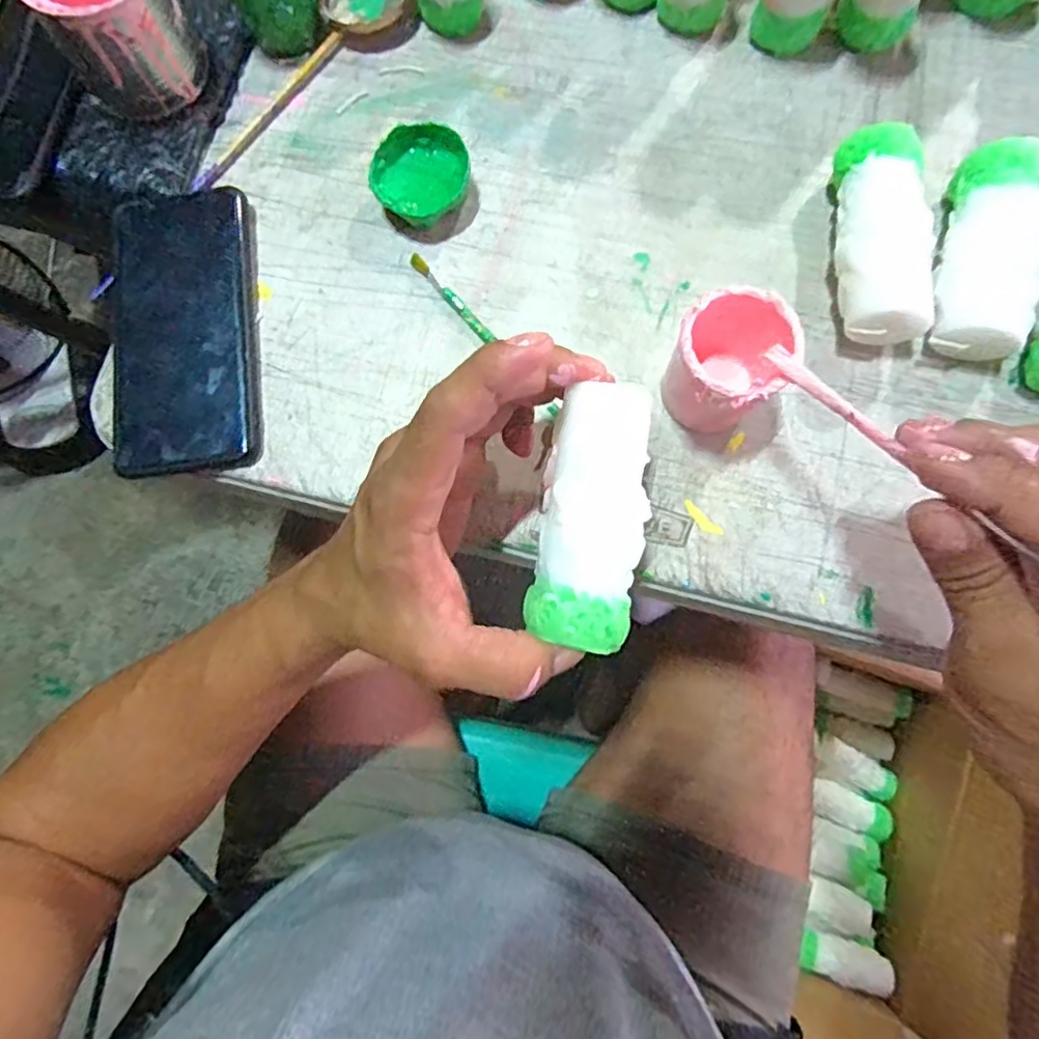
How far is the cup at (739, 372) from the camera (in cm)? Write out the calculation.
Opposite edges: (732, 287), (732, 431)
Actual size parallel to the image plane ~ 6.7 cm
Size in pixels = 431 - 287 = 144 px
Focal length ~ 640 px
Distance from the camera = focal length * actual size / size in pixels = 640 * 6.7 / 144 = 29.8 cm
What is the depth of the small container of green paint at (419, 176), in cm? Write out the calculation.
Opposite edges: (419, 122), (419, 230)
Actual size parallel to the image plane ~ 6.1 cm
Size in pixels = 230 - 122 = 108 px
Distance from the camera = focal length * actual size / size in pixels = 640 * 6.1 / 108 = 36.1 cm
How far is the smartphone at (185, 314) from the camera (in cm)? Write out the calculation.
Opposite edges: (179, 195), (189, 472)
Actual size parallel to the image plane ~ 15.2 cm
Size in pixels = sqrt((189 - 179)**2 + (472 - 195)**2) = 277 px
Distance from the camera = focal length * actual size / size in pixels = 640 * 15.2 / 277 = 35.1 cm
